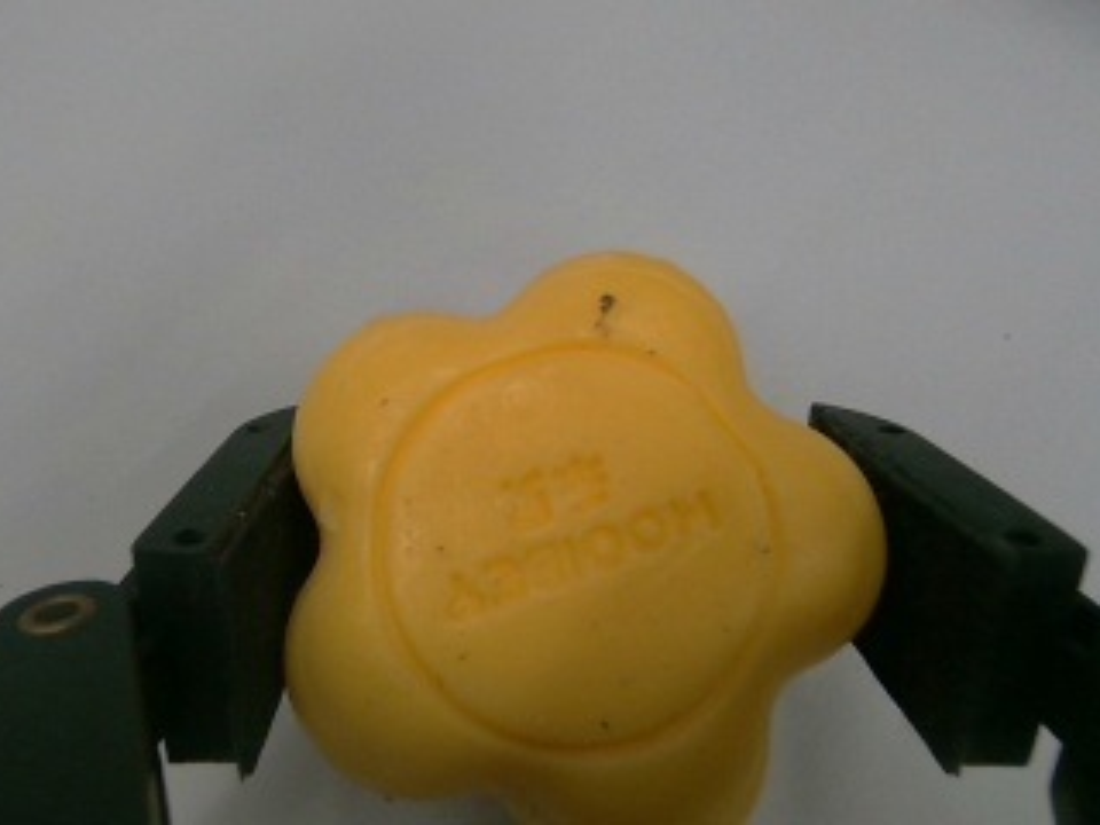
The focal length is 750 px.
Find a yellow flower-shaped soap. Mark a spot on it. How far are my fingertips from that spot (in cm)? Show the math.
Where the fingertips would meet: pixel (548, 462), depth ≈ 11.4 cm
Yellow flower-shaped soap: pixel (603, 558), depth ≈ 6.5 cm
Ahead = object depth - fingertip depth = 6.5 - 11.4 = -4.9 cm
Right of the fingertips ≈ 0.1 cm
Down from the fingertips ≈ 0.5 cm
Distance = √(ahead² + right² + down²) = √((-4.9)² + 0.1² + 0.5²) = 4.9 cm
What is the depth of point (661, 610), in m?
0.065
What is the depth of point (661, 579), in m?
0.065
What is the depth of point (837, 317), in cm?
13.1
